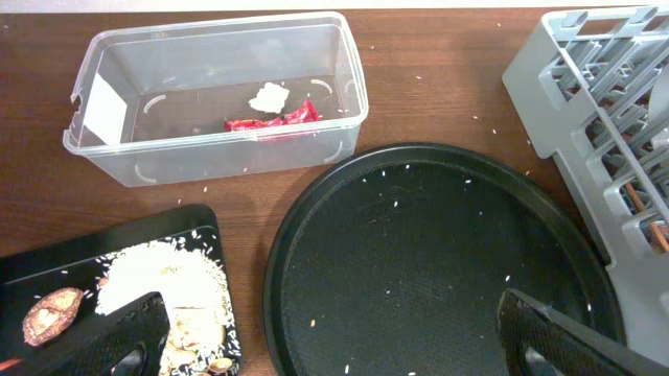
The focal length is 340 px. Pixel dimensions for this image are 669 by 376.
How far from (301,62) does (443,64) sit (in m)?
0.23

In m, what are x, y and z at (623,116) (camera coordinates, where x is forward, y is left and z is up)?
(0.450, -0.385, 0.098)

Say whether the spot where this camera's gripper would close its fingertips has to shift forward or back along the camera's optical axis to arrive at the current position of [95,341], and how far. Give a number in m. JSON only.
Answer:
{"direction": "back", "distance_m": 0.028}

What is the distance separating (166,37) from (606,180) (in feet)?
1.79

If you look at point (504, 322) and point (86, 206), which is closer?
point (504, 322)

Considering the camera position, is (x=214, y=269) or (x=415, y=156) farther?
(x=415, y=156)

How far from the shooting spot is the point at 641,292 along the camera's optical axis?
0.33m

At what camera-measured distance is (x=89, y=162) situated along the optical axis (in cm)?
43.8

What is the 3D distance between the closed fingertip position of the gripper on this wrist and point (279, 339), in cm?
27.2

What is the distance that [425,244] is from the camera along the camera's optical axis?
15.34 inches

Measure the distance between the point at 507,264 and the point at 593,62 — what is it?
368mm

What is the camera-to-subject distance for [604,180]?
1.197 ft

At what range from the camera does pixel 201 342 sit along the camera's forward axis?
1.102 feet

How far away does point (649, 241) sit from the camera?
0.33 metres

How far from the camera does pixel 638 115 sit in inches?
17.05

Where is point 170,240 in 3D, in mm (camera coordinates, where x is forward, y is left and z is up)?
(384, 188, -59)

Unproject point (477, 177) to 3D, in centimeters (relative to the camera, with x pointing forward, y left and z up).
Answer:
(43.5, -18.1, 1.6)

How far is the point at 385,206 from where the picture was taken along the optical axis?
16.21 inches

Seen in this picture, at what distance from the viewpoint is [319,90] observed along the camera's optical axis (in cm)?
50.3

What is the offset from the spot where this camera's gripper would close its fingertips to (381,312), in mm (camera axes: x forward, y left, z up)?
(258, -48, -95)

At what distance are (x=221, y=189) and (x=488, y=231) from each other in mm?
328

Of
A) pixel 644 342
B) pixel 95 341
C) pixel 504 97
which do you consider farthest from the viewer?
pixel 504 97

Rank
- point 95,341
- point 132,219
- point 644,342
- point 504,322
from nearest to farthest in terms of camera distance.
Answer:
point 95,341 < point 504,322 < point 644,342 < point 132,219

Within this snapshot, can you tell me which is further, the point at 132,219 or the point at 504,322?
the point at 132,219

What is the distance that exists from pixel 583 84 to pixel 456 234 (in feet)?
0.73

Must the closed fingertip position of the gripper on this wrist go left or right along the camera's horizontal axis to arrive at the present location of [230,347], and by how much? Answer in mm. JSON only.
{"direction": "left", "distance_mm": 104}

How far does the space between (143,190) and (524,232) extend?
0.47 meters
